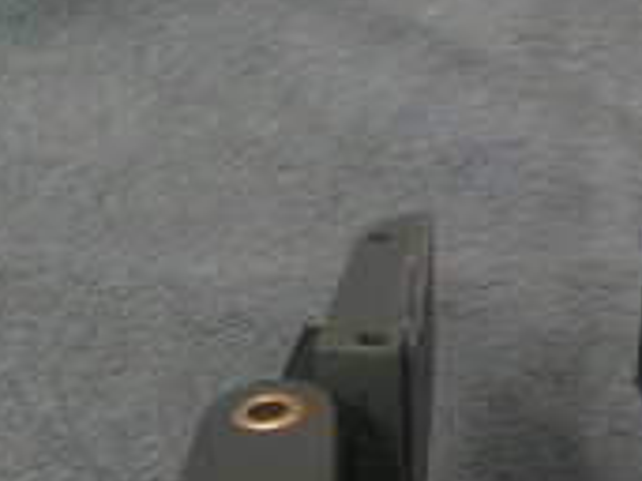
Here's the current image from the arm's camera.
### In this picture, how far from the camera is point column 565, row 317?
[A] 283 mm
[B] 134 mm
[B]

### Would you say point column 219, row 216 sits under 230 mm away from the camera?
[A] No
[B] Yes
[B]

### Checking: how far is point column 114, row 449 from my camera right now?
[A] 402 mm
[B] 133 mm
[C] 231 mm
[B]

### Could you estimate how far point column 230, row 325 is from the camera?
[A] 92 mm
[B] 218 mm
[C] 142 mm
[D] 60 mm
[C]

### Report the point-to-point distance between point column 219, row 216 and point column 565, row 317.
[A] 212 mm
[B] 65 mm
[C] 384 mm
[D] 117 mm
[B]

### Estimate the real-world distance between point column 230, row 325 and point column 114, row 449.
[A] 68 mm
[B] 42 mm
[C] 26 mm
[C]

